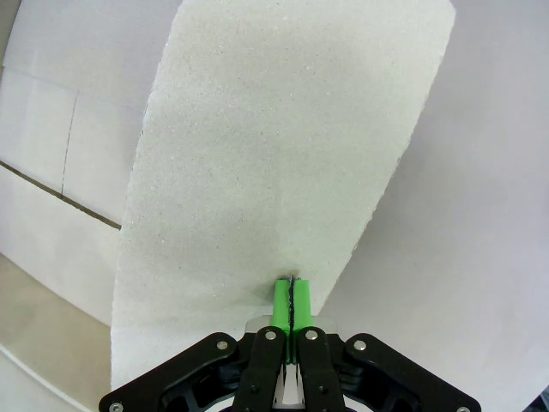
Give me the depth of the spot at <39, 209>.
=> 23.6 centimeters
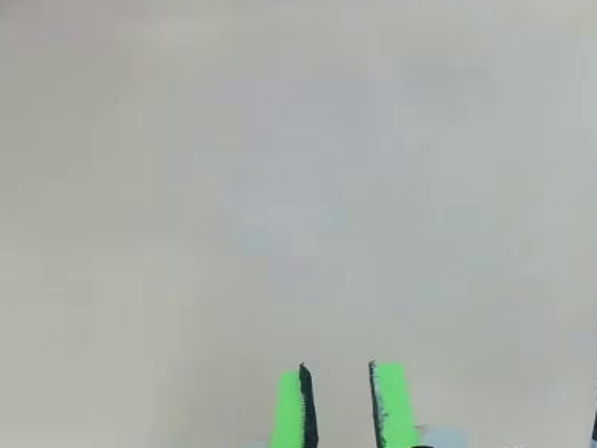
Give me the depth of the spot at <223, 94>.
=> 39.1 centimeters
